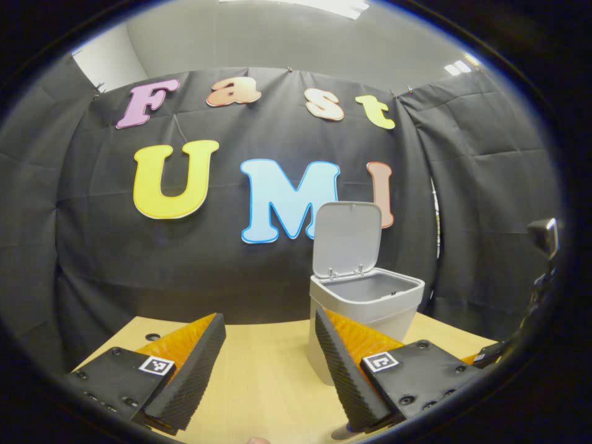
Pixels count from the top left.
Operator: Work out how far point (170, 306) is from the camera's viewpoint. Tell me briefly.
Robot: From the viewpoint of this photo, point (170, 306) is 57.8 centimetres away.
Operator: What's the as-the-crow-flies distance from point (307, 344) to point (195, 258)? Tell me briefly.
Robot: A string stretched from point (307, 344) to point (195, 258) would measure 52.1 centimetres.
Operator: Check which of point (381, 285) and point (332, 100) is farther from the camera. Tell me briefly.
Robot: Of point (381, 285) and point (332, 100), the more remote from the camera is point (332, 100).
Operator: Distance of point (195, 258) from the lens? Tell me briefly.
Robot: Along the camera's viewing axis, point (195, 258) is 62.7 centimetres out.
